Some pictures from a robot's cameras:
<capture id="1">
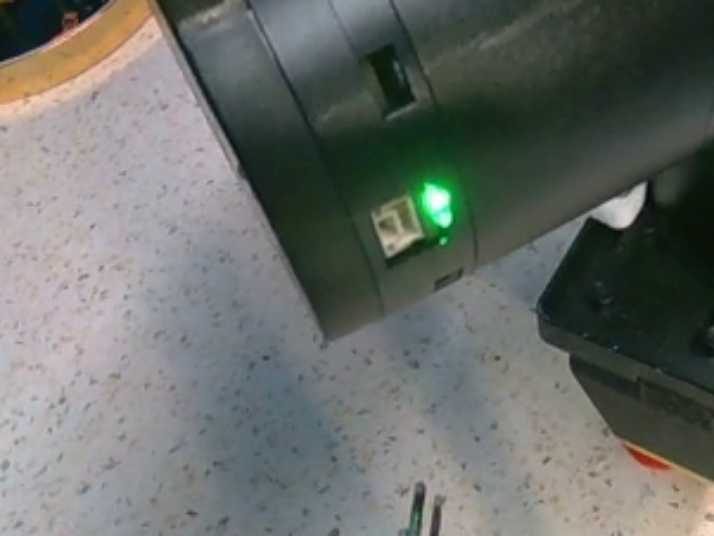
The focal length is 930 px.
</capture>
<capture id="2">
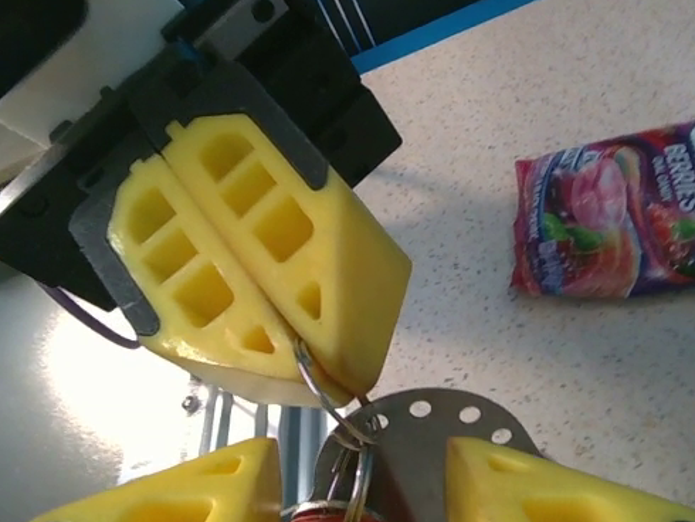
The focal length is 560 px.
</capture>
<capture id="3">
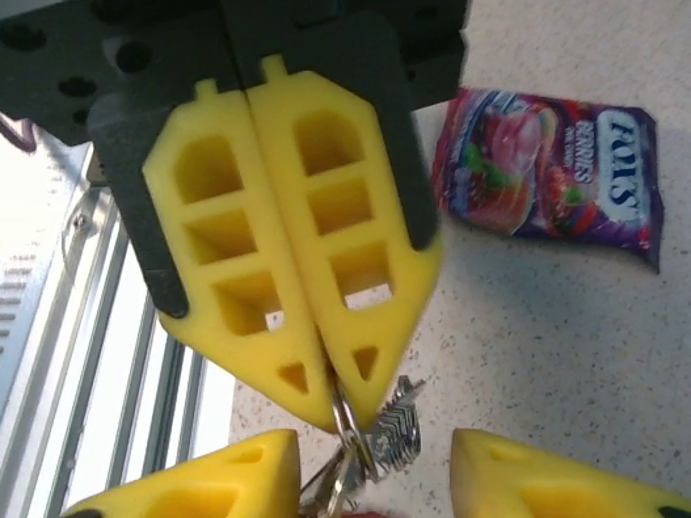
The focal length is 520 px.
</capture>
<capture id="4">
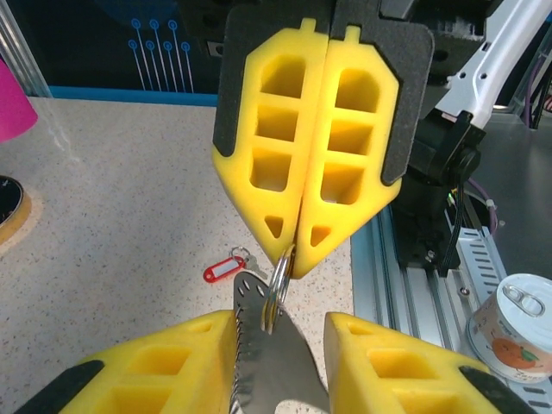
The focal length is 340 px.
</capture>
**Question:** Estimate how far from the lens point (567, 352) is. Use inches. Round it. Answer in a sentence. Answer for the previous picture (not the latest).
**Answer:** The distance from the camera to point (567, 352) is 12 in.

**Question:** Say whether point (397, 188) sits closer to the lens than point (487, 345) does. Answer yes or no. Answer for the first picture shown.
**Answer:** Yes.

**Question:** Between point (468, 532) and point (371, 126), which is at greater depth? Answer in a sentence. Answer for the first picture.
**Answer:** Between point (468, 532) and point (371, 126), the one lying at greater depth is point (468, 532).

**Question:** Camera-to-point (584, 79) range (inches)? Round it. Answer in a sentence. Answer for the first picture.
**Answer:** From where the picture was taken, point (584, 79) is about 3 in away.

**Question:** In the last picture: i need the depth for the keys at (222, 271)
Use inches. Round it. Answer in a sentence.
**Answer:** The estimated depth of the keys at (222, 271) from the camera is 15 in.

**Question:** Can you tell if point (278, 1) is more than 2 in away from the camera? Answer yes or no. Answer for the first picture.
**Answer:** Yes.

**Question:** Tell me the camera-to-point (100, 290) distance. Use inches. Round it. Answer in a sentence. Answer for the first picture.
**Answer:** From the lens, point (100, 290) is about 14 in away.

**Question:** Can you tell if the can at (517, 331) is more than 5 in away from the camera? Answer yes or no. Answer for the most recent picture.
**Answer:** Yes.

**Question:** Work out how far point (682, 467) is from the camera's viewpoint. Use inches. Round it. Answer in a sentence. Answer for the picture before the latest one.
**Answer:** From the lens, point (682, 467) is about 11 in away.

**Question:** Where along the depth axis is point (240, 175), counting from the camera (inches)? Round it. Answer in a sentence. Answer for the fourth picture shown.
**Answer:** From the lens, point (240, 175) is about 3 in away.

